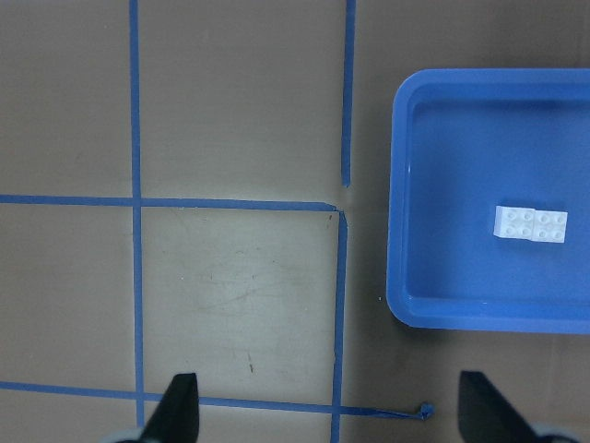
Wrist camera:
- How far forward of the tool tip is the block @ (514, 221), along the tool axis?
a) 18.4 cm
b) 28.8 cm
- b
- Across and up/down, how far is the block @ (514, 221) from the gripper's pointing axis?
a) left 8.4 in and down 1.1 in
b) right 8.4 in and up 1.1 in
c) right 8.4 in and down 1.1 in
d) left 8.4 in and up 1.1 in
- b
